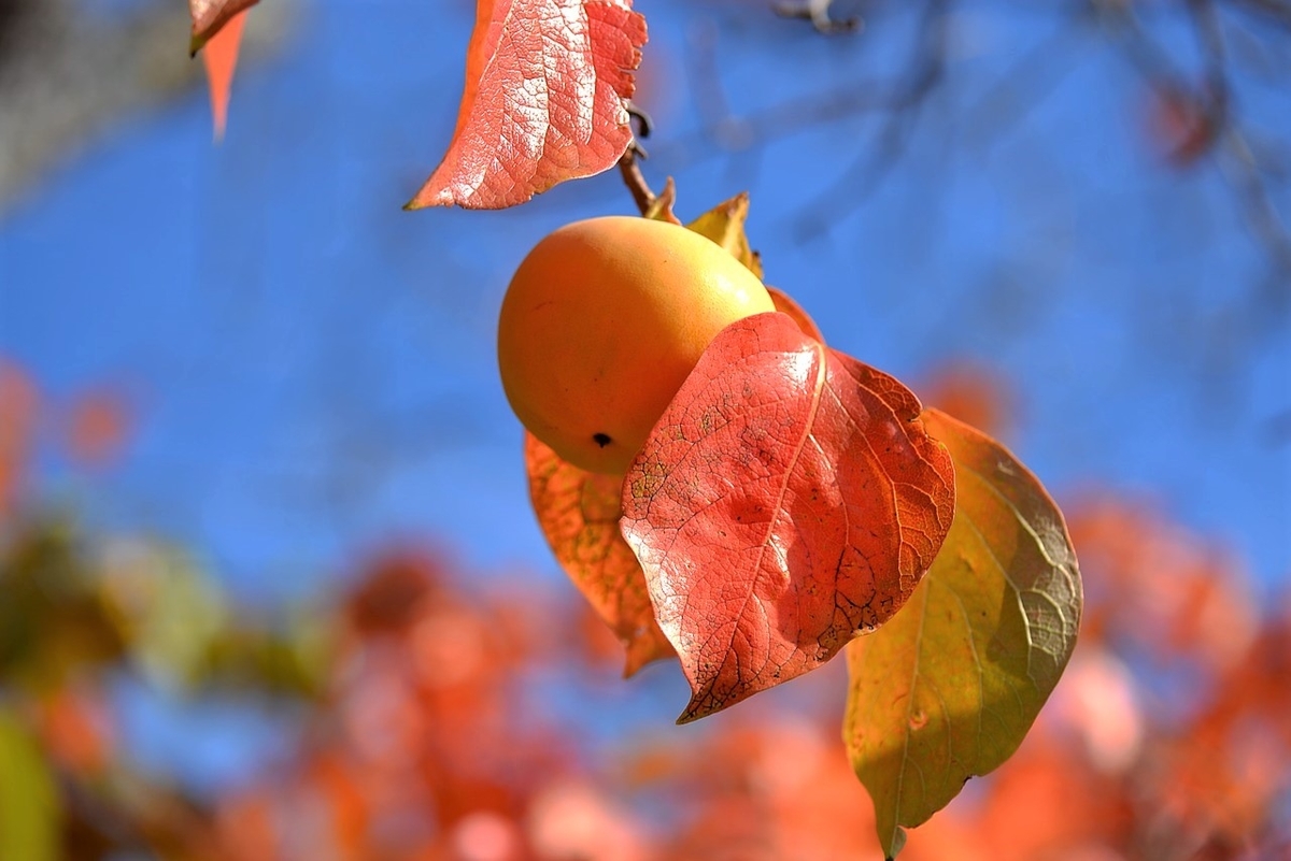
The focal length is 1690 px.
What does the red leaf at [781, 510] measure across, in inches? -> Close to 2.5 in.
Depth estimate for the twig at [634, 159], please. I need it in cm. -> It's roughly 39.1 cm from the lens.
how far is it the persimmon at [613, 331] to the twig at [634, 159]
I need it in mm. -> They're about 62 mm apart.
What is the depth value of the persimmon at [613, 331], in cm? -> I'd estimate 34.6 cm.
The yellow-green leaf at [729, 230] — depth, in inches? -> About 15.2 in from the camera.
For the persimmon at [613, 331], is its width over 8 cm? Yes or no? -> No.
